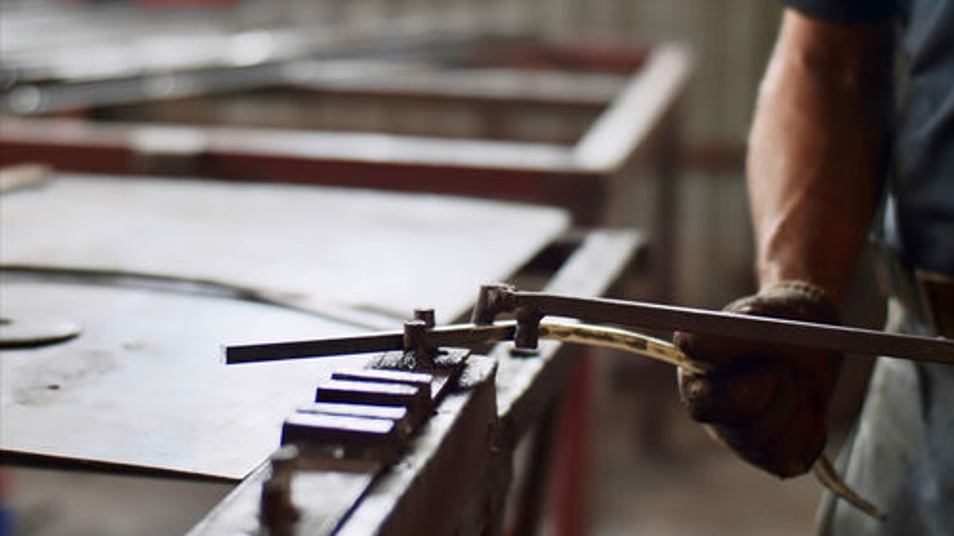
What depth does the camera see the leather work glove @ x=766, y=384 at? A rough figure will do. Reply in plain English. The leather work glove @ x=766, y=384 appears at a camera distance of 1.5 meters.
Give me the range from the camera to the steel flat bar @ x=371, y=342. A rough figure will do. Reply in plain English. The camera's distance to the steel flat bar @ x=371, y=342 comes out to 1.4 meters.
